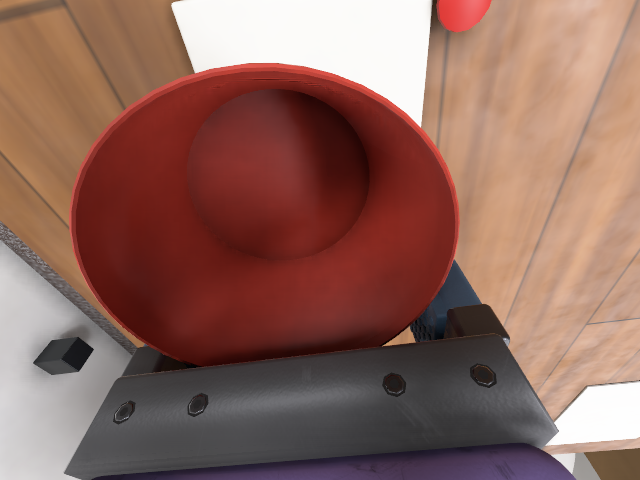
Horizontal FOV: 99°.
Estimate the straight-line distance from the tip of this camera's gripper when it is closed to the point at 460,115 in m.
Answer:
0.142

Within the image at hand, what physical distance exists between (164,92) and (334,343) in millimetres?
86

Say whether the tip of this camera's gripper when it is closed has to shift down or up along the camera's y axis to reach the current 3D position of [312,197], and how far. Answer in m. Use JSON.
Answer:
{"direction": "up", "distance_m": 0.028}

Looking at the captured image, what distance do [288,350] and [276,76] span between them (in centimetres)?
8.4

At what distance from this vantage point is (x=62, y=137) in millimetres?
183

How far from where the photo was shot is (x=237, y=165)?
10.3cm

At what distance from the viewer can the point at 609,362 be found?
391 mm

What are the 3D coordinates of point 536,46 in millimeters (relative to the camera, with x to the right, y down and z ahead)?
(126, -112, 158)

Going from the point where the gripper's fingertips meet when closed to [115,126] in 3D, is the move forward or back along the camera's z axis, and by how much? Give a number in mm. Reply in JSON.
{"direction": "back", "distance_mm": 86}

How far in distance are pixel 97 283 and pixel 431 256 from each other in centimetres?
8.6

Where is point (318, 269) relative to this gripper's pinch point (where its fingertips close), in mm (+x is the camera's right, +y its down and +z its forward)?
(2, 3, -8)

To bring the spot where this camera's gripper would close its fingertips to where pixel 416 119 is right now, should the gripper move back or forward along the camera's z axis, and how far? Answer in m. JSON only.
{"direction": "forward", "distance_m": 0.039}

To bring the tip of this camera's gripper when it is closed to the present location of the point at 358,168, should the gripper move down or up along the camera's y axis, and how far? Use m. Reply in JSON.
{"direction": "up", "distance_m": 0.039}

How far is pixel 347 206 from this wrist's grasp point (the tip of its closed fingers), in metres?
0.031

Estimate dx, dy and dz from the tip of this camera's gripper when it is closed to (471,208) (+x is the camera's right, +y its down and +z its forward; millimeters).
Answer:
(128, -36, 94)

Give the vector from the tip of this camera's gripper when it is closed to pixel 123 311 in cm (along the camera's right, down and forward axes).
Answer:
(-4.8, 0.9, -6.1)

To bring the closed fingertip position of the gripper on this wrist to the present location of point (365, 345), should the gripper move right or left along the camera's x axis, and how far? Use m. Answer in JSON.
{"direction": "right", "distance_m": 0.018}

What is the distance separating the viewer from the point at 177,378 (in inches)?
2.62

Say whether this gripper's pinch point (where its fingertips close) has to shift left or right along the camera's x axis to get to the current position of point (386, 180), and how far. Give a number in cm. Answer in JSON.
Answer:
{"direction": "right", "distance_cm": 2.6}

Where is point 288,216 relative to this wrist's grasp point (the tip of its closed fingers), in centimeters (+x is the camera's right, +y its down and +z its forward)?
(-1.1, -2.0, -1.3)
